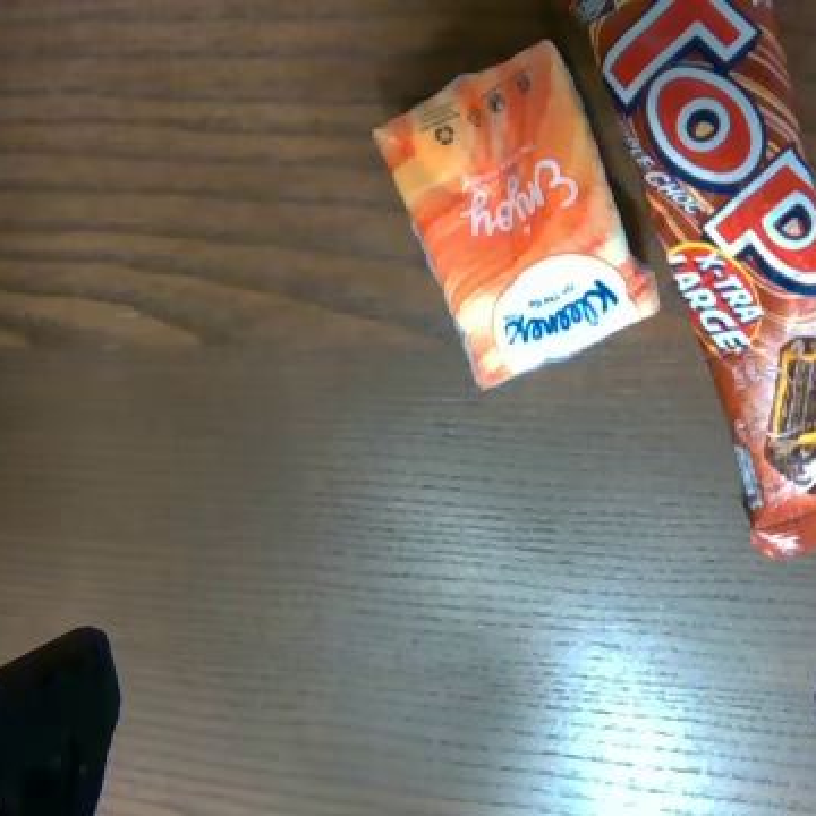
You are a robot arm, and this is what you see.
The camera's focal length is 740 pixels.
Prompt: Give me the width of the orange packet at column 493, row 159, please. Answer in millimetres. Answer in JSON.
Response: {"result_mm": 47}

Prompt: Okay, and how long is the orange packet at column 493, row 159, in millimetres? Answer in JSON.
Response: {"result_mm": 74}

